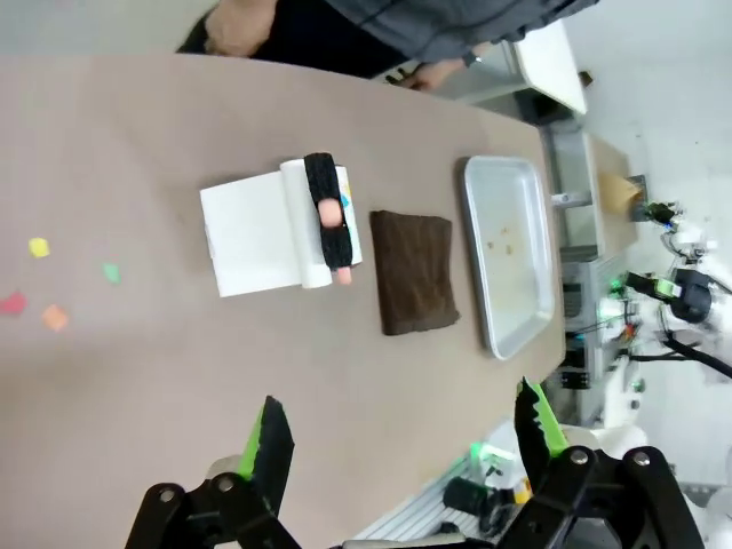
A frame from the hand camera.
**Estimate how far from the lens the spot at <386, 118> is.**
The depth is 0.538 m.

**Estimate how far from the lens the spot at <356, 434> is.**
The depth is 0.496 m.

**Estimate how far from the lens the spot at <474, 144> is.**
The depth is 0.707 m.

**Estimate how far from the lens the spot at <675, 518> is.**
The depth is 0.064 m.

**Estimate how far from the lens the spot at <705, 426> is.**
The depth is 2.865 m.

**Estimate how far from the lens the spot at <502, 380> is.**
The depth is 0.768 m.

